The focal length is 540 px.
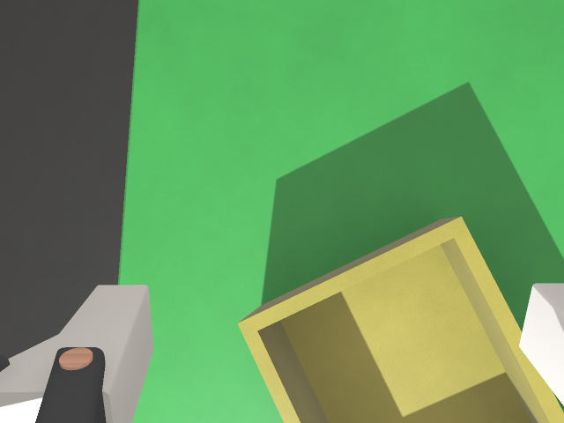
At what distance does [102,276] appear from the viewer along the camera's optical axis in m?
1.226

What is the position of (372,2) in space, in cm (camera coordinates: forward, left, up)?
(29.1, -4.9, 11.4)

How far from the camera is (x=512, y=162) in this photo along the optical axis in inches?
10.95

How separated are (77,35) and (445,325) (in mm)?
1223

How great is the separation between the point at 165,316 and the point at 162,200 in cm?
6.6

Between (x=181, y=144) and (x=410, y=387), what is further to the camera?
(x=181, y=144)

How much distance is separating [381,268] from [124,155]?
108.7cm

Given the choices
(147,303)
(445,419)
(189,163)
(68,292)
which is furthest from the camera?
(68,292)

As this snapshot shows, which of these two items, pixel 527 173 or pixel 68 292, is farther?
pixel 68 292

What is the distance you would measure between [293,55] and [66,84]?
3.630 feet

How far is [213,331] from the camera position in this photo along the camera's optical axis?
0.977 ft

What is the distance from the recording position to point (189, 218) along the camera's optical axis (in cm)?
30.2

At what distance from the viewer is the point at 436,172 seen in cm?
28.3

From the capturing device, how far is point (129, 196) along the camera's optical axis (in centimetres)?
30.8

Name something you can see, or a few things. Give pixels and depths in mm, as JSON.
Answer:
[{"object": "bin", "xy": [400, 340], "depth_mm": 280}]

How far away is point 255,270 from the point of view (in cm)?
29.6

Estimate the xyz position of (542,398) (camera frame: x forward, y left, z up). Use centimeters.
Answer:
(21.9, -10.6, -7.6)

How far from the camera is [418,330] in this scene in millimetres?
279
